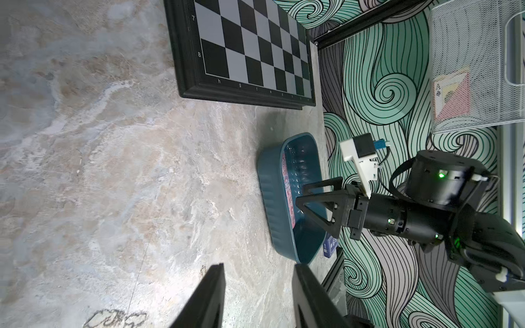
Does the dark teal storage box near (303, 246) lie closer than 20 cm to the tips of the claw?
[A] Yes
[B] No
[B]
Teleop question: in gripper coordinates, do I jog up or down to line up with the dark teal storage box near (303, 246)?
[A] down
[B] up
[A]
